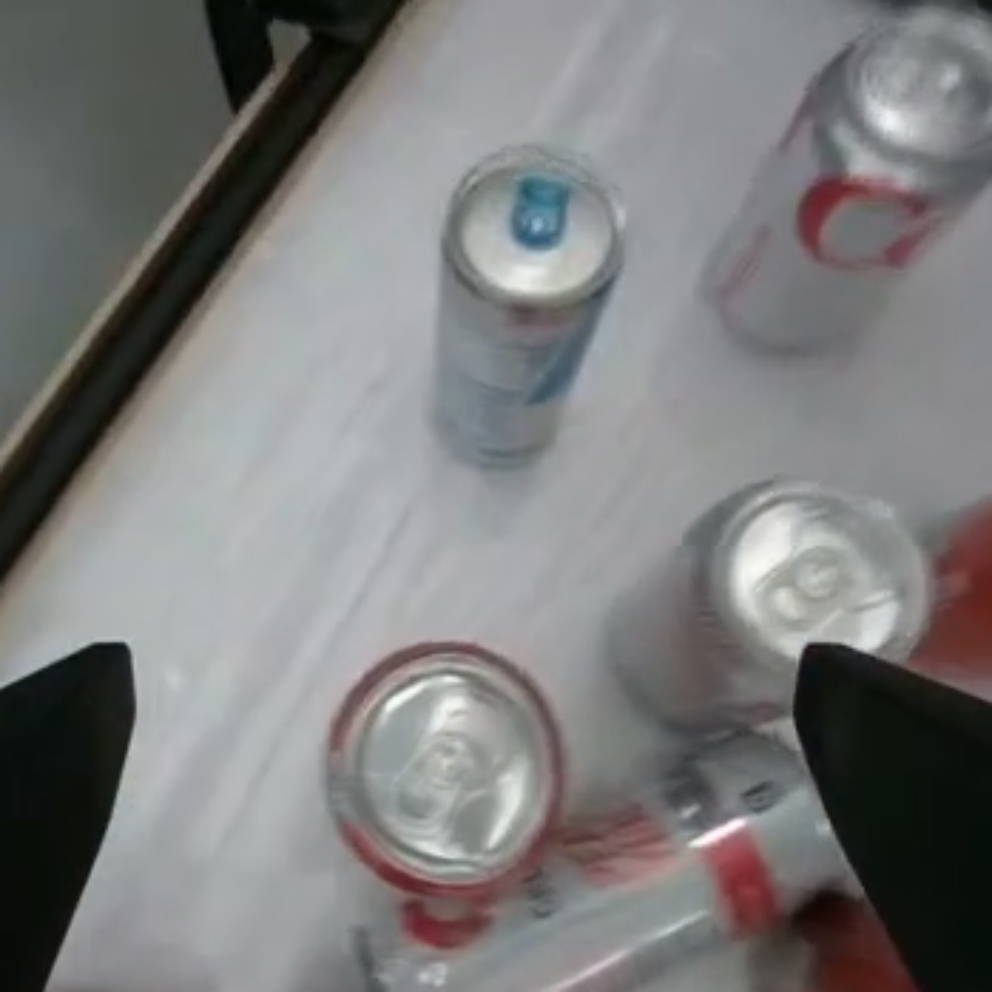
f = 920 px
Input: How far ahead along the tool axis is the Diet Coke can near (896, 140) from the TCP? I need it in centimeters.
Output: 20.5 centimeters.
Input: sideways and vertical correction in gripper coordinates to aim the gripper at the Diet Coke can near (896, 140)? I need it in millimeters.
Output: Right 149 millimeters and up 70 millimeters.
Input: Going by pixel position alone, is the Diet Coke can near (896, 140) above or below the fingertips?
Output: Above.
